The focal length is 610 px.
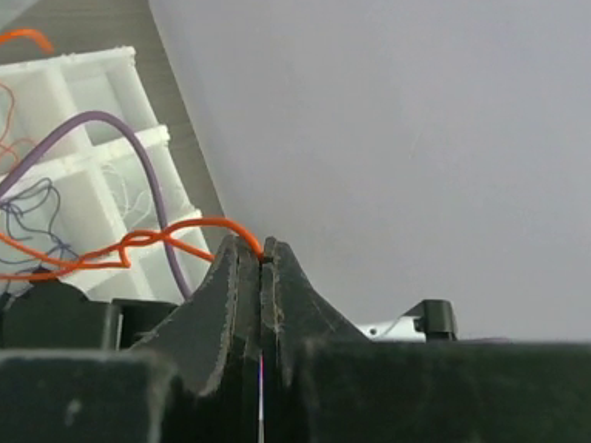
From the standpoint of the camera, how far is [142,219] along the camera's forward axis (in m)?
0.82

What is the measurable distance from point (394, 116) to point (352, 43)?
11.9cm

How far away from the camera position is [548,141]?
30.23 inches

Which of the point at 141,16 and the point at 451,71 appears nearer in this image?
the point at 451,71

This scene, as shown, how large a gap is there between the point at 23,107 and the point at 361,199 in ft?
1.59

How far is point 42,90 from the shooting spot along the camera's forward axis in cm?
65.8

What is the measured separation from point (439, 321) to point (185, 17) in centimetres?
69.3

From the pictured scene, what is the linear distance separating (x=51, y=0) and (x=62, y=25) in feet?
0.12

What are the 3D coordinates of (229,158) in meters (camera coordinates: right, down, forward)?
(-0.111, -0.106, 1.006)

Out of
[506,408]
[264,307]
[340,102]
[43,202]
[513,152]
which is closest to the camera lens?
[506,408]

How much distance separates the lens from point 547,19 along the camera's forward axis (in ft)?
2.38

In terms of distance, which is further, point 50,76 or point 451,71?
point 451,71

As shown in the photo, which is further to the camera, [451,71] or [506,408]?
[451,71]

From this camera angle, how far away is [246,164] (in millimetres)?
995

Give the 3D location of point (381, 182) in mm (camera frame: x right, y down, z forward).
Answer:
(125, -57, 892)

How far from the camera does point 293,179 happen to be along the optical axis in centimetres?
96.0

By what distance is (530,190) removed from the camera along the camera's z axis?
79.6cm

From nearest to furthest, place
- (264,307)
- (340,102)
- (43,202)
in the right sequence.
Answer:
(264,307) → (43,202) → (340,102)

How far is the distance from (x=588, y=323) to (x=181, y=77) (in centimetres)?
69.2

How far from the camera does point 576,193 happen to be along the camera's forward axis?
30.36 inches

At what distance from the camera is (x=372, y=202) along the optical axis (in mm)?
908

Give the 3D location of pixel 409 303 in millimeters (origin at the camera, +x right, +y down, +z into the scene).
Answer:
(170, 121, 925)

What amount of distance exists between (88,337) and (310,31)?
0.62 meters
